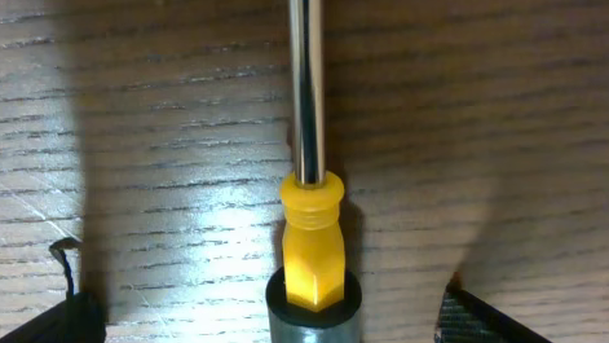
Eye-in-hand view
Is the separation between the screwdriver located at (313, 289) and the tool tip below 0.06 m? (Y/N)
Y.

